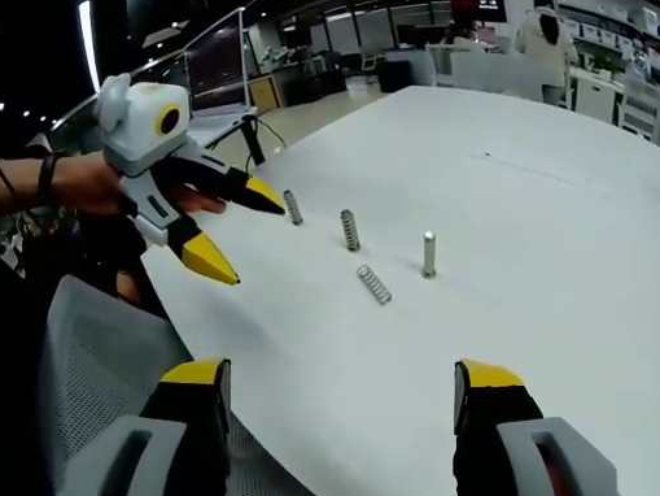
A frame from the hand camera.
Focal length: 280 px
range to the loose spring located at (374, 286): 12in
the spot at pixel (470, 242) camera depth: 12in
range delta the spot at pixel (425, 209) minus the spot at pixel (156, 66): -141in
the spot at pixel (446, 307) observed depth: 10in
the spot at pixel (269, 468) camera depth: 7in
